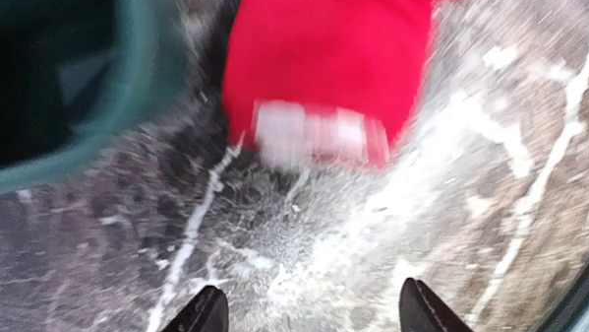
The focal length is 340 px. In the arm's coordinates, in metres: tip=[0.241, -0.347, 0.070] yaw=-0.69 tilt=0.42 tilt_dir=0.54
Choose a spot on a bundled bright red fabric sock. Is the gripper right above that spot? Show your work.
Bundled bright red fabric sock: at (328, 41)
Where the gripper would land: (293, 231)
Gap right in the image ≈ 0.013 m
Gap up in the image ≈ 0.080 m
Image right, in the arm's axes = (cos(yaw), sin(yaw)) = (cos(-0.69), sin(-0.69)) = (0.771, -0.637)
Image up, in the arm's axes = (-sin(yaw), cos(yaw)) = (0.637, 0.771)
Move = gap right * image right + gap up * image up = 0.013 * (0.771, -0.637) + 0.080 * (0.637, 0.771) = (0.061, 0.053) m
Target = tip + move = (0.241, -0.347) + (0.061, 0.053) = (0.302, -0.294) m
Length of the move = sqrt(0.061^2 + 0.053^2) = 0.081 m
Lined up (within 0.02 m)? 0.081 >= 0.02, so no
